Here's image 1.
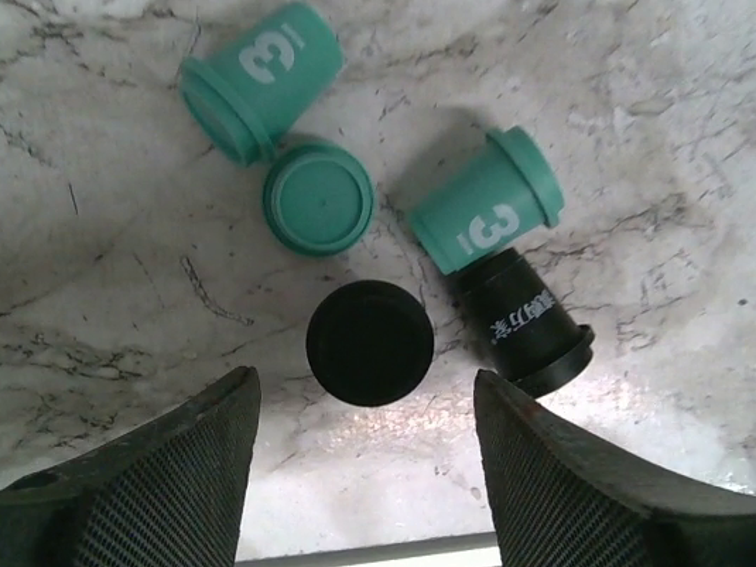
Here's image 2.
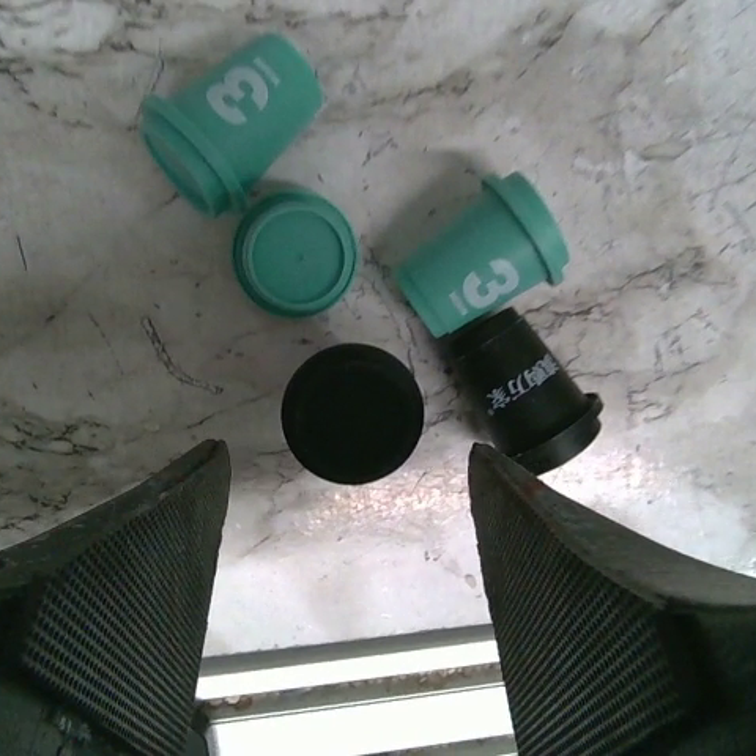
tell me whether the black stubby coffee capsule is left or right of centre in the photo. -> right
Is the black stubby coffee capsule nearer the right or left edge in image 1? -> right
